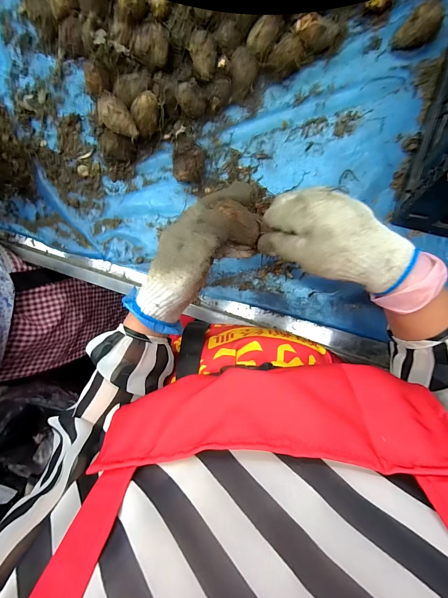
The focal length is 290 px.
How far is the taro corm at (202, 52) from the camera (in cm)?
40.5
